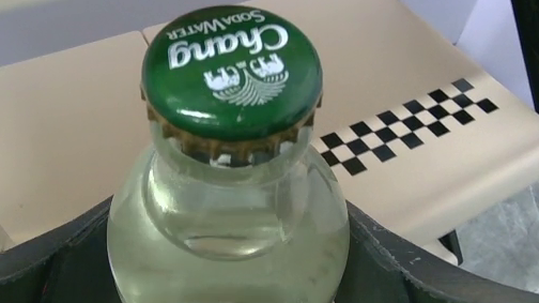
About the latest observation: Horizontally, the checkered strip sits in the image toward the right.
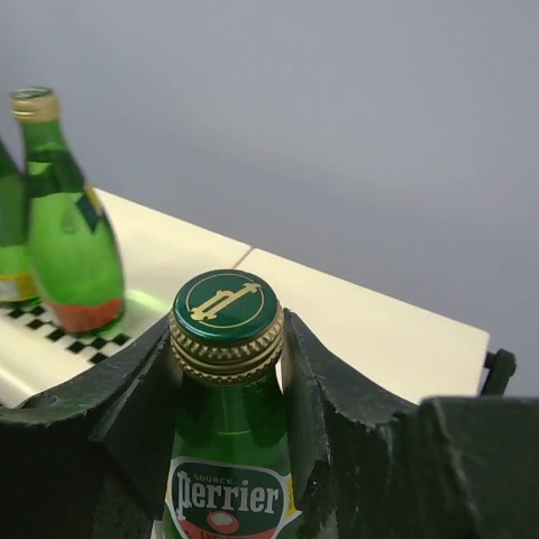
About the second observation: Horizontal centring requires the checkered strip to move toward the right.
